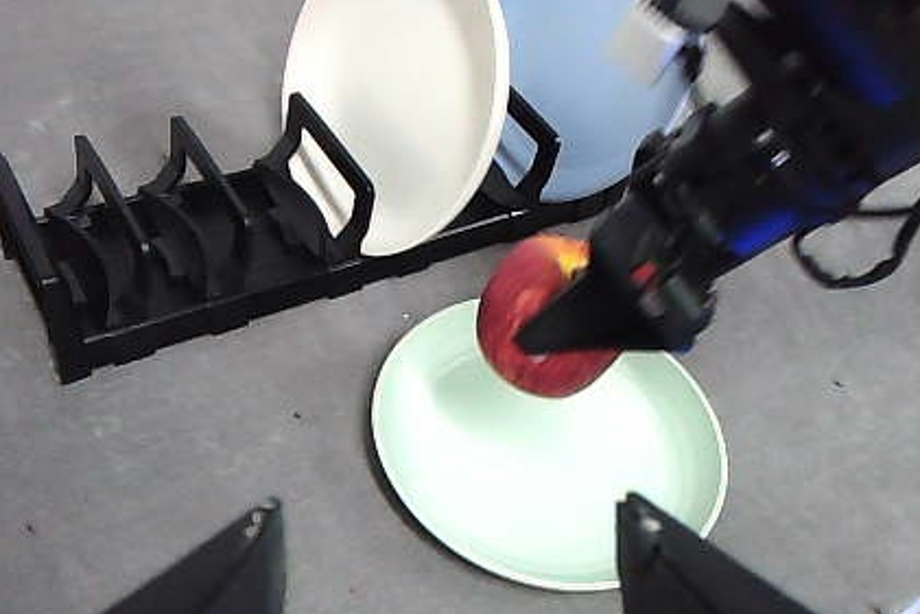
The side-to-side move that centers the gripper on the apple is 0.04 metres to the right.
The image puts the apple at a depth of 0.49 metres.
